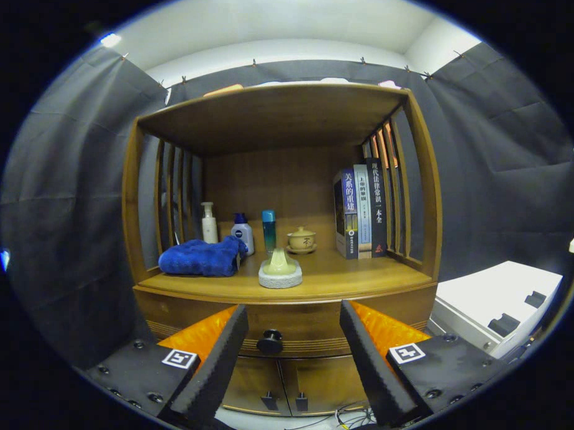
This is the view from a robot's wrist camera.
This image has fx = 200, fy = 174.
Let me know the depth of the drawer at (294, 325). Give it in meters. About 0.269 meters.
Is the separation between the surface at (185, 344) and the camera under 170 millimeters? Yes.
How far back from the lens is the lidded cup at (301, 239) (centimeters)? About 58.2 centimeters.
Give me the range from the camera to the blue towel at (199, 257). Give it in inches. About 15.1 inches.
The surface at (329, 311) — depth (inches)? About 10.4 inches.
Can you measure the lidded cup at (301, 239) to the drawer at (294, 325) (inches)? About 13.2 inches.
